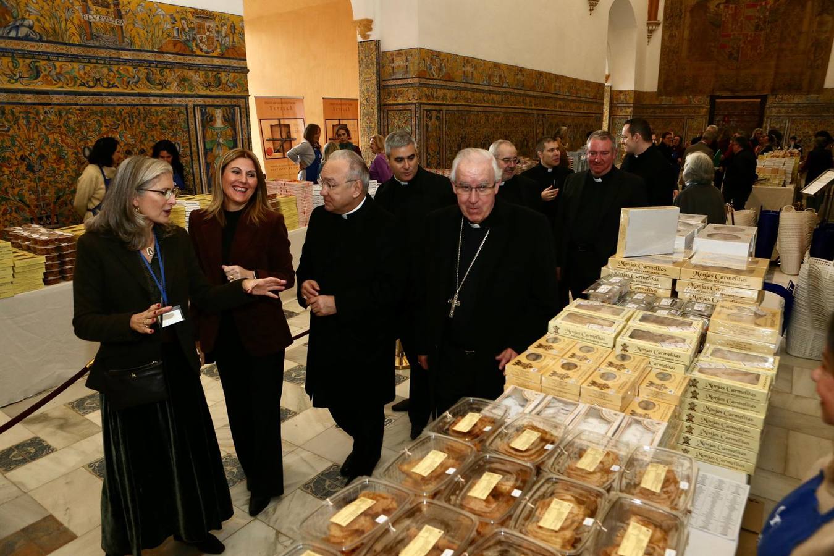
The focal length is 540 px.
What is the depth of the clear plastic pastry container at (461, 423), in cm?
197.3
